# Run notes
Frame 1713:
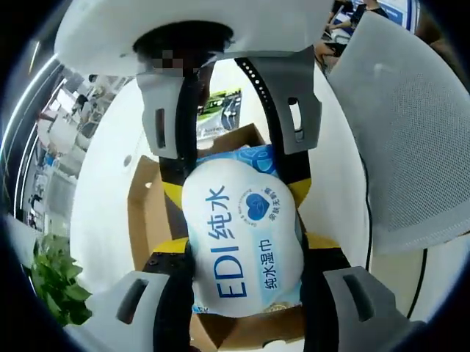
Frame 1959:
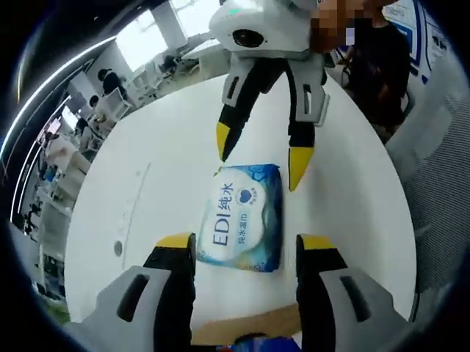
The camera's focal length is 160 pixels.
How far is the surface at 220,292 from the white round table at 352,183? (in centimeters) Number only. 26.5
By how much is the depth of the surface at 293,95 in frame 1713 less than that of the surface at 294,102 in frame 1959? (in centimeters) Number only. 5.5
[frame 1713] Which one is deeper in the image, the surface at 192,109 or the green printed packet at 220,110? green printed packet at 220,110
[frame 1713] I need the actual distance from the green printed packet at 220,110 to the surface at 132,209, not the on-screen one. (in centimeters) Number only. 30.6
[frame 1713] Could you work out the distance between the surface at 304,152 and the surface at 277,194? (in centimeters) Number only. 3.1
